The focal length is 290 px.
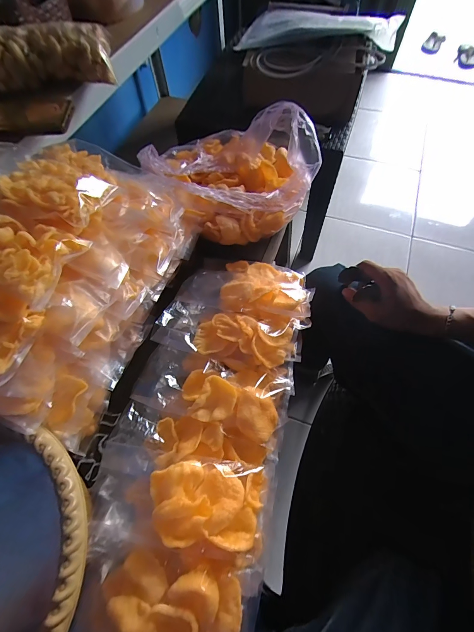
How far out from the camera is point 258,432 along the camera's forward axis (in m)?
0.358

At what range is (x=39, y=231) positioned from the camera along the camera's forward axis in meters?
0.277

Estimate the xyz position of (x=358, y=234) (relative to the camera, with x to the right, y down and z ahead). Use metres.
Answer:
(0.475, -0.317, 1.142)

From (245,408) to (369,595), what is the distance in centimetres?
25.5

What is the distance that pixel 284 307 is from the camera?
16.86 inches

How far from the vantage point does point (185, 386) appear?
0.398 m

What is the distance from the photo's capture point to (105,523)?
0.338m

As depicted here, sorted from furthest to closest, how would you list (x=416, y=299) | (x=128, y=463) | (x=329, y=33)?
(x=329, y=33)
(x=416, y=299)
(x=128, y=463)

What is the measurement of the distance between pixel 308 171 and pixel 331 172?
1.052 ft

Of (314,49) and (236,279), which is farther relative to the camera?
(314,49)

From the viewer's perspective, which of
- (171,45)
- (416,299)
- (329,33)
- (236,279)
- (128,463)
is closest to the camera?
(128,463)

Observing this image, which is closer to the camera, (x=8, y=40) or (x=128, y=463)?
(x=128, y=463)

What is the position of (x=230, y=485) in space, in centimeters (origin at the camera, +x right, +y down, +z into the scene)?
(-0.7, 18.6, 32.2)

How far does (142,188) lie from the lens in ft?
1.257

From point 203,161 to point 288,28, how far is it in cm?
38.8

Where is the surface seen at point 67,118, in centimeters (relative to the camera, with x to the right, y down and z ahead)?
(-27.8, -32.4, 48.7)

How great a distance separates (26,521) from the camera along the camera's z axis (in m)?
0.353

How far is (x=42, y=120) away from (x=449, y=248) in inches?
50.27

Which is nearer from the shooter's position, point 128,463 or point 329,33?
point 128,463

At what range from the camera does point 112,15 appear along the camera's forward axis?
67.5cm

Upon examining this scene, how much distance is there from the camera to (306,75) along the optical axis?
640 mm

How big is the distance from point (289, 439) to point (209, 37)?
1.310 meters

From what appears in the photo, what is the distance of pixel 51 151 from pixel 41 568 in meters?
0.495
